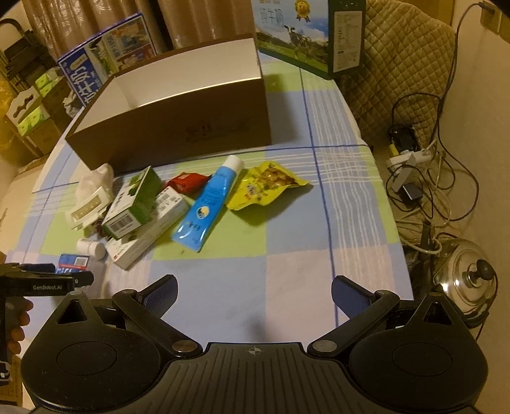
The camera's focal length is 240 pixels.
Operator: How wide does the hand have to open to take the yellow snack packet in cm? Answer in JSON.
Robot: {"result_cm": 9.5}
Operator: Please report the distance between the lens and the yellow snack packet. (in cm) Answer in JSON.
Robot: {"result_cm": 30.4}
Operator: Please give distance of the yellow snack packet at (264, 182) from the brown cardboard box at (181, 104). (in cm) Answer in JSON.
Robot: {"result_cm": 15.5}
